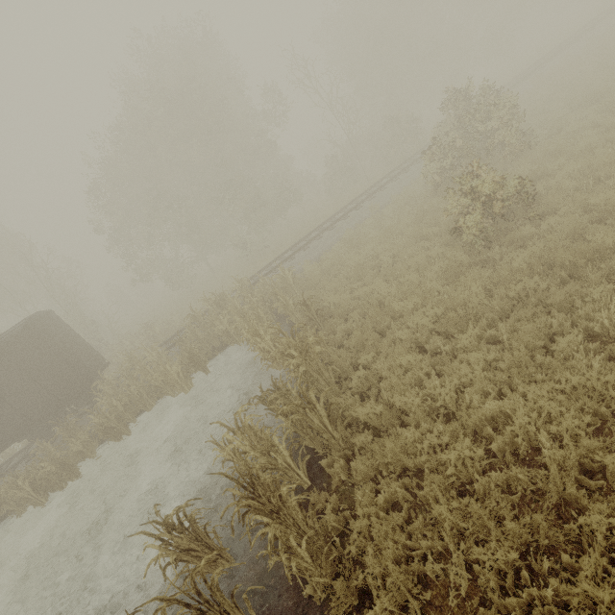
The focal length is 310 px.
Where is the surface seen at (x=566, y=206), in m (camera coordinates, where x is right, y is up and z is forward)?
(6.53, 2.56, 7.76)

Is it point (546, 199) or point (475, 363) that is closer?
point (475, 363)

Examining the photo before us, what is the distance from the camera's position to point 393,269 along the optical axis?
408 inches

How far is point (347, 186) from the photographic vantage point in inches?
1104

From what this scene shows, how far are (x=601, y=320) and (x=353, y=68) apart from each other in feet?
106

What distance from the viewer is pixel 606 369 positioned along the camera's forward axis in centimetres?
460

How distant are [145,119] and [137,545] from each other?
82.1ft

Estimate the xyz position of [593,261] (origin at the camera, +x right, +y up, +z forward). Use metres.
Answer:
(5.73, 0.92, 6.17)

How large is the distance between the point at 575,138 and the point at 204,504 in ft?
52.4

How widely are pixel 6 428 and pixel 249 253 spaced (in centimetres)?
1668

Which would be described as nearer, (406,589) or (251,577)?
(406,589)

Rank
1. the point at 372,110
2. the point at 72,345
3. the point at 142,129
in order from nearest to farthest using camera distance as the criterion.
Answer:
the point at 72,345 < the point at 142,129 < the point at 372,110

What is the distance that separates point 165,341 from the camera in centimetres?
1714

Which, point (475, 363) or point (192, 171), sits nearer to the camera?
point (475, 363)

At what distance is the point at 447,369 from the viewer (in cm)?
586

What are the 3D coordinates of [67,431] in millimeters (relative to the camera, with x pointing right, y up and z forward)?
(-9795, -5084, 12562)

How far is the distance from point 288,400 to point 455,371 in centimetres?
347

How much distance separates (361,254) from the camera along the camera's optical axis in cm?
1245

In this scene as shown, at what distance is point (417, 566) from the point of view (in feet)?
12.9

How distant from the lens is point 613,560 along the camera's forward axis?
126 inches

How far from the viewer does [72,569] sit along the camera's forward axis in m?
8.04

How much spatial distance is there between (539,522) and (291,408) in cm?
357

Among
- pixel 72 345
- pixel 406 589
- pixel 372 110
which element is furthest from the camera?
pixel 372 110
